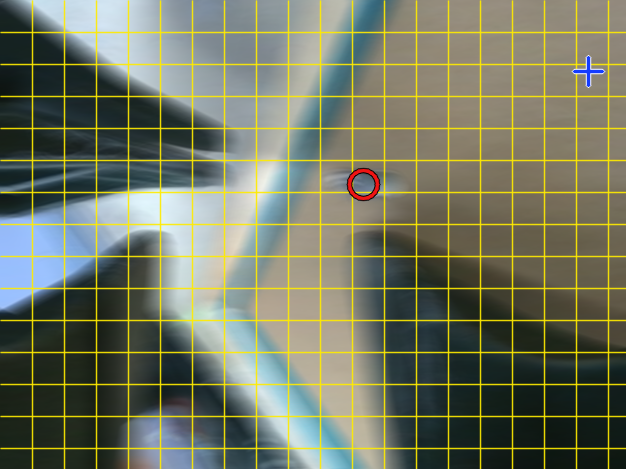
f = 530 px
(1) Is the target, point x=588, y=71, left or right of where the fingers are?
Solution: Right.
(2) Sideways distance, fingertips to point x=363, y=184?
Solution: 2.9 centimetres to the right.
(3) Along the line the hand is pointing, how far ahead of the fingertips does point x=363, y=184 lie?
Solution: 1.0 centimetres.
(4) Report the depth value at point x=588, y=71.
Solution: 9.0 centimetres.
